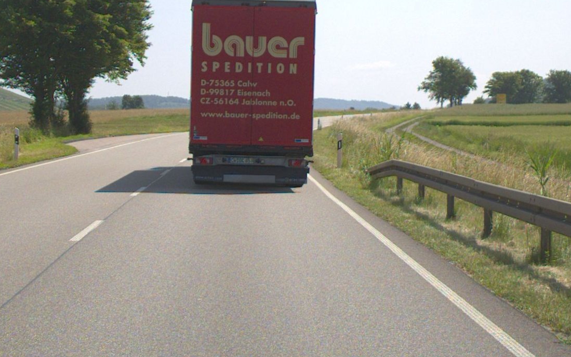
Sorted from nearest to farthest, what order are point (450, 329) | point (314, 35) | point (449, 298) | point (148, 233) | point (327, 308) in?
point (450, 329) → point (327, 308) → point (449, 298) → point (148, 233) → point (314, 35)

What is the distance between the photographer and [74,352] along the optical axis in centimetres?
1144

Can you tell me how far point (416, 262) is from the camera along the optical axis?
62.6ft

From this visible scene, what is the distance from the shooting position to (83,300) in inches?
575

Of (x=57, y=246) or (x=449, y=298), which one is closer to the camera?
(x=449, y=298)

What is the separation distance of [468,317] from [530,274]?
323 centimetres

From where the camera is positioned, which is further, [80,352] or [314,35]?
[314,35]

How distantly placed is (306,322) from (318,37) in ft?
74.9

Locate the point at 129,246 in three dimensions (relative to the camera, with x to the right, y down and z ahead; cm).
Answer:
(-180, 77, 2052)

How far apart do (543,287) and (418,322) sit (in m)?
2.68

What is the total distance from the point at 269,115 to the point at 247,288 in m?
20.1

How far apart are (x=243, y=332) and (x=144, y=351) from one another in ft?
3.39

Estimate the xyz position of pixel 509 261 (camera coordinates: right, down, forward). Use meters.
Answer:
(2.29, 0.84, 18.28)

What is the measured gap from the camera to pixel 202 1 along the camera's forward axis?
1402 inches

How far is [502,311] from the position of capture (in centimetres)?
1430

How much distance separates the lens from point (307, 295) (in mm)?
15313

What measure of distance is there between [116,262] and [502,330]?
6.23m

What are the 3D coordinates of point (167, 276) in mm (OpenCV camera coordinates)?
(-1121, 916, 16816)

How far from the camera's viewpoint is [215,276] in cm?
1691

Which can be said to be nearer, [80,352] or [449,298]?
[80,352]

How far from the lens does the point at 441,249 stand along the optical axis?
2099 cm

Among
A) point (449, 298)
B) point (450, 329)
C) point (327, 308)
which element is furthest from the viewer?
point (449, 298)

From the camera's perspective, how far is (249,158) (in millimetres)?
36097
